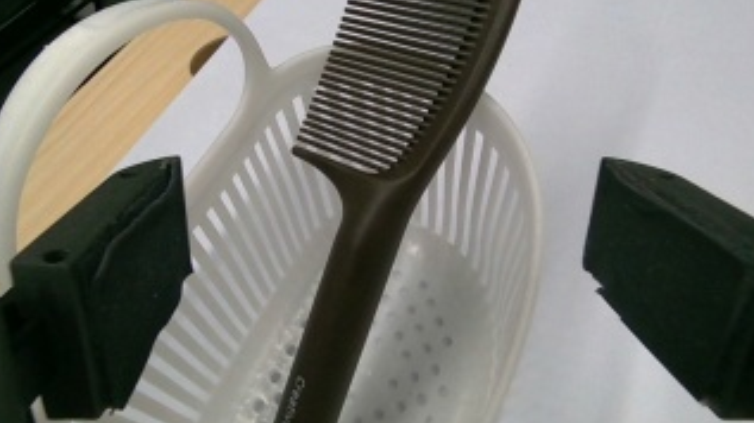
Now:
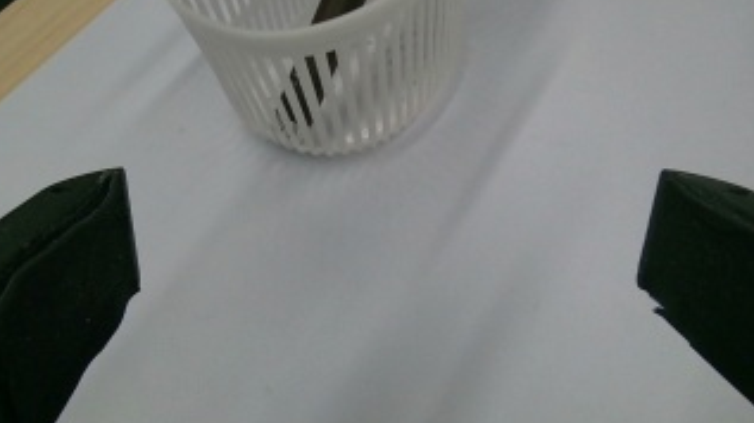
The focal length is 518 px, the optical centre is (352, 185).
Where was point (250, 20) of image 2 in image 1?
[200, 351]
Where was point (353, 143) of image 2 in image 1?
out of view
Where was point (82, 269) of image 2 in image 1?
on the gripper
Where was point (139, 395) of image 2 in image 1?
out of view
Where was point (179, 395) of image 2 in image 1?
out of view
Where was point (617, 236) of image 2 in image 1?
out of view
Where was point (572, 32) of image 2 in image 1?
hidden
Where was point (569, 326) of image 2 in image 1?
out of view
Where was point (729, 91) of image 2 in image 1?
out of view
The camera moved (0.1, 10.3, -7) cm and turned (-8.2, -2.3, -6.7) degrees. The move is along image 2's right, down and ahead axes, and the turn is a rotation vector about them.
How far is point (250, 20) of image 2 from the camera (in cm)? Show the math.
Same point in image 1: (200, 351)
Lens distortion: small
With the camera's turn undone = (200, 351) rotated by (8.2, 2.3, 6.7) degrees = (214, 254)
Shift in y = 254 - 20 = 234 px
Pixels from centre = 254 - 185 = 69 px
Depth = (focal length × move down - pixels from centre × move ahead) / shift = (518 × 10.3 - 69 × (-7)) / 234 = (5335.4 - (-483)) / 234 = 5818.4 / 234 = 24.9 cm
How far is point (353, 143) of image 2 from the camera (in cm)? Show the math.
Same point in image 1: out of view, so can't triangulate
Estimated depth ≈ 23.5 cm
